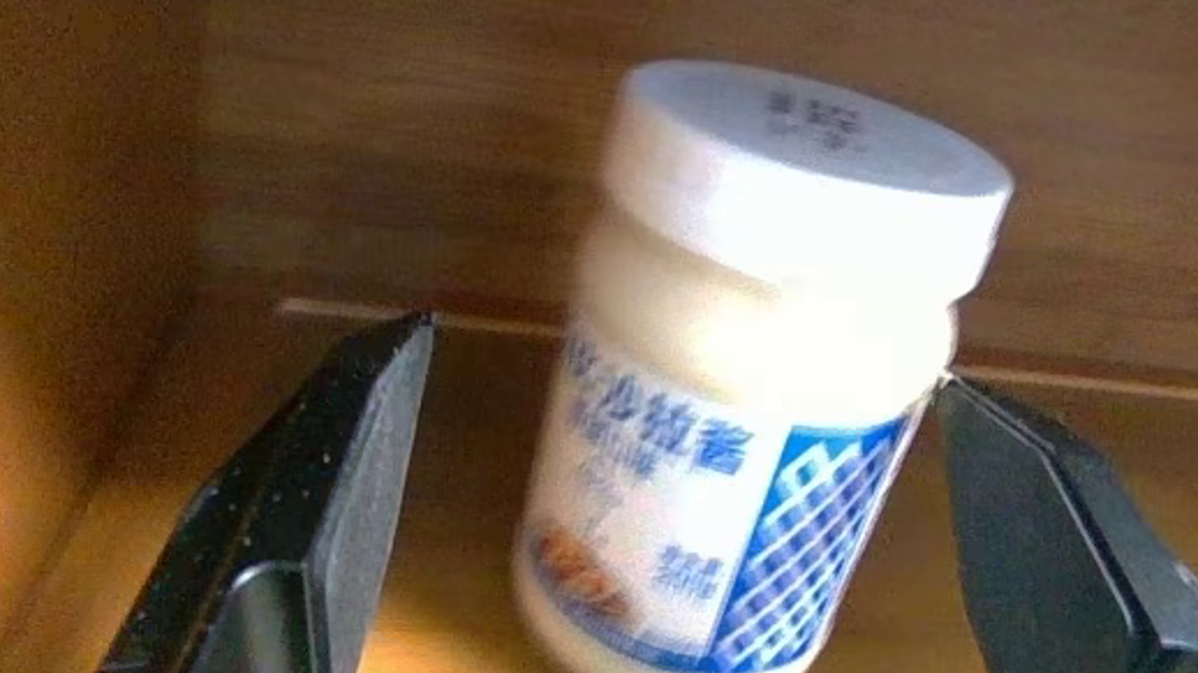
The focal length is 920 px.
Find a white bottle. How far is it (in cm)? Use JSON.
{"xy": [785, 243], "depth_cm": 11.3}
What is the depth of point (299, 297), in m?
0.21
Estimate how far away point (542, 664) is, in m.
0.15
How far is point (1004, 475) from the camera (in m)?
0.10
